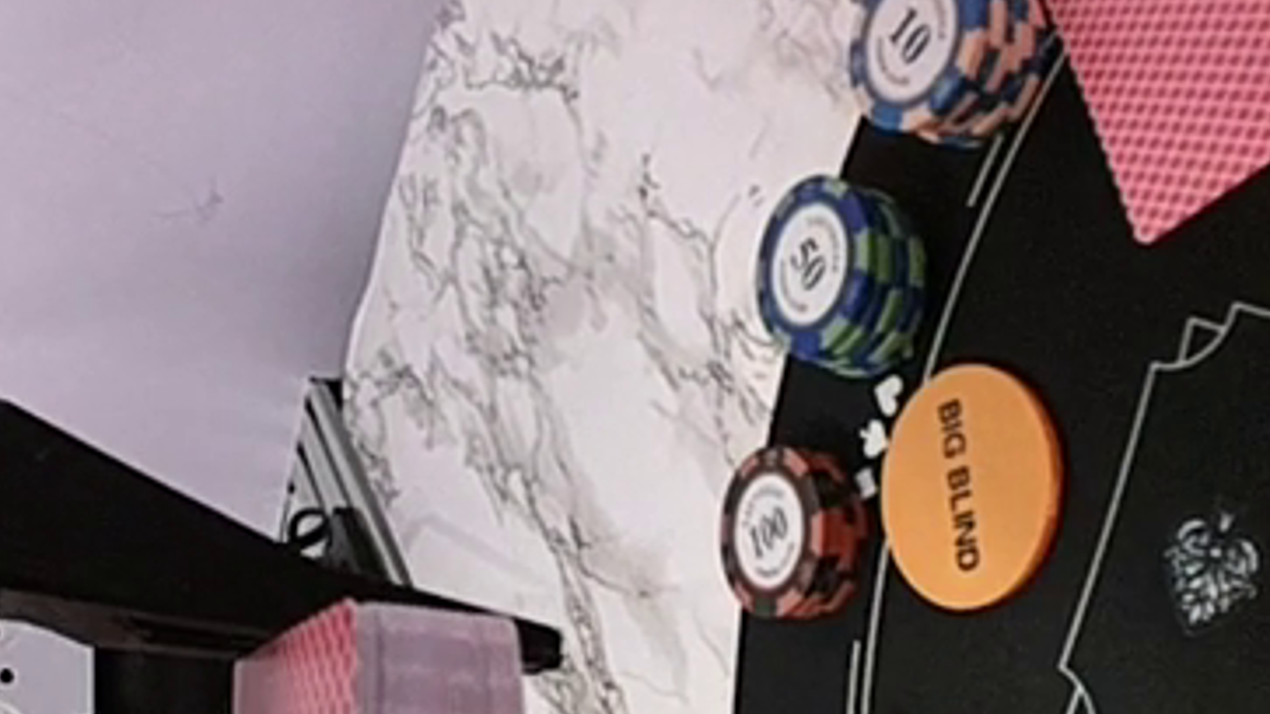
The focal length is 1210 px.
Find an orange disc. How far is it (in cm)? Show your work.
Position in the image: (974, 463)
Edge pixels: (972, 365), (972, 607)
Apparent size = 607 - 365 = 242 px
Actual size: about 4.8 cm
Distance = focal length * actual size / apparent size = 1210 * 4.8 / 242 = 24.0 cm
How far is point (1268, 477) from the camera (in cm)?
17.1
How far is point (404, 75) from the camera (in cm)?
64.5
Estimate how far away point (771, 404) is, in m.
0.305
